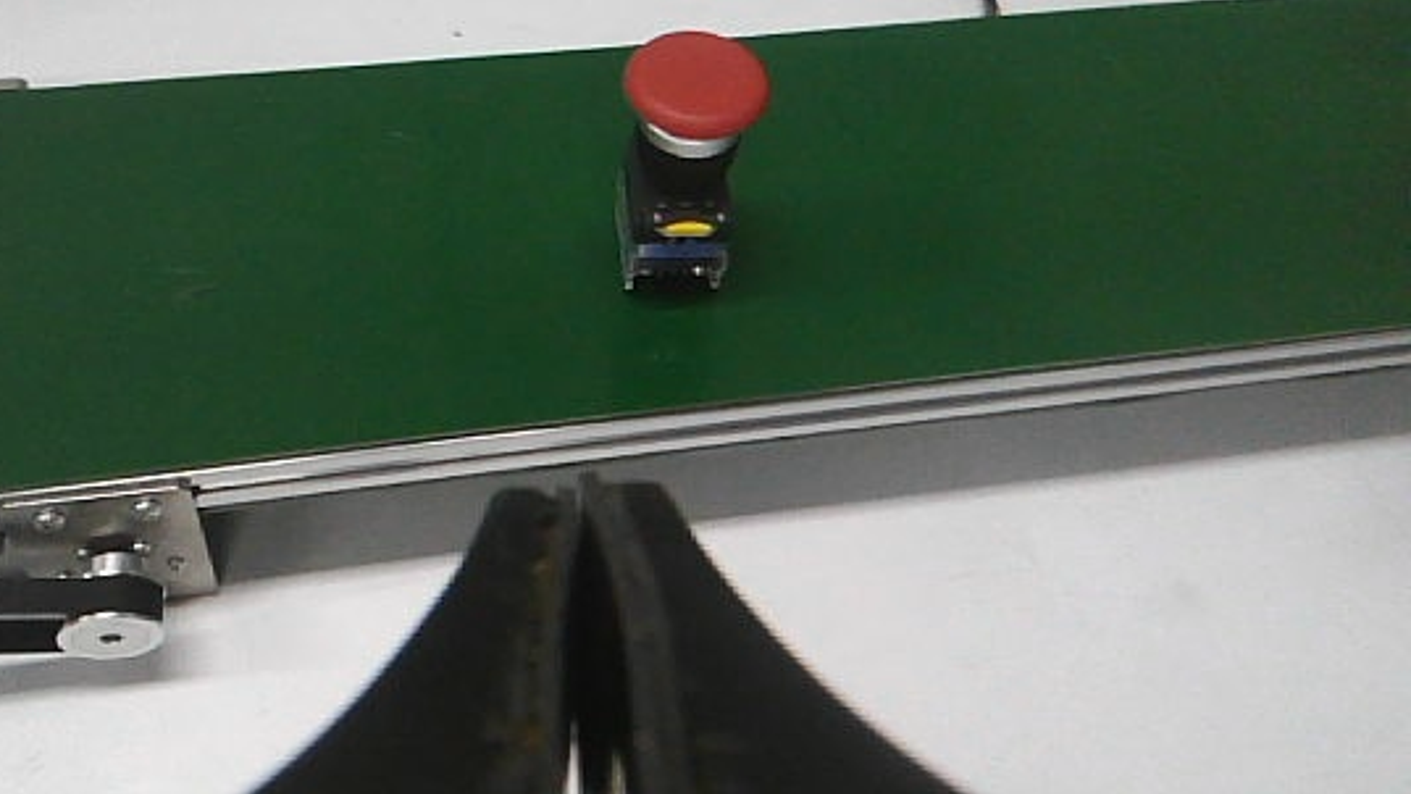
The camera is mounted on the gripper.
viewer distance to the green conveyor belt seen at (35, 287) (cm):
37.5
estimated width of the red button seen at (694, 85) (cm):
3.7
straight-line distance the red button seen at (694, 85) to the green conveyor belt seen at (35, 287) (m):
0.200
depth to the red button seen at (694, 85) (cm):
32.6
